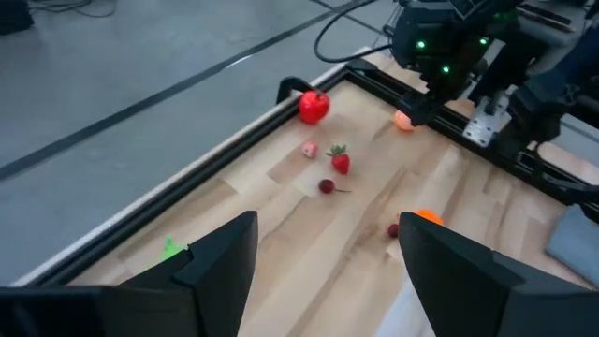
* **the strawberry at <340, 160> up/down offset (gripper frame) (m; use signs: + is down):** 0.10
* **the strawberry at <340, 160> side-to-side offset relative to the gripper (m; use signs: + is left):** -0.05
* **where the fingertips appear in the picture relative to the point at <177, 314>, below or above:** above
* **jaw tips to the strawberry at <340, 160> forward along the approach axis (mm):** 385
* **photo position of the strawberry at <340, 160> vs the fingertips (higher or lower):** higher
